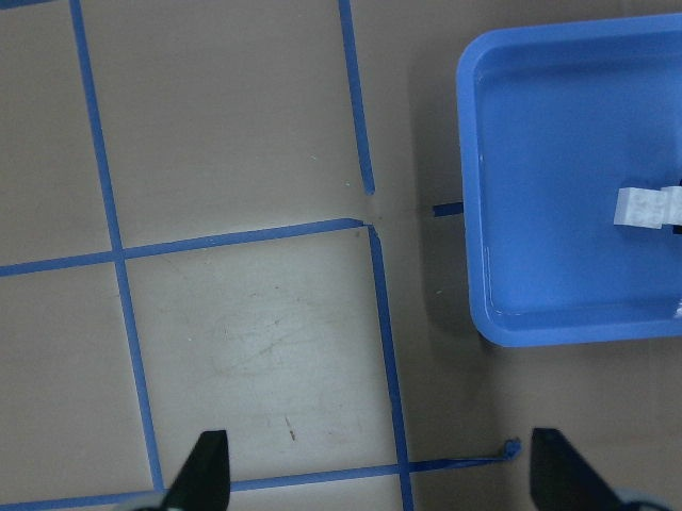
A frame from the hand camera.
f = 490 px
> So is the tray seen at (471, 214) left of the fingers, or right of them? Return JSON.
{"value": "right"}
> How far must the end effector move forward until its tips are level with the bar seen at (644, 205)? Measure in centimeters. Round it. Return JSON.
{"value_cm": 27}
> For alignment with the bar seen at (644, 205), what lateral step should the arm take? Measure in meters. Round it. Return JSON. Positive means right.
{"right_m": 0.24}
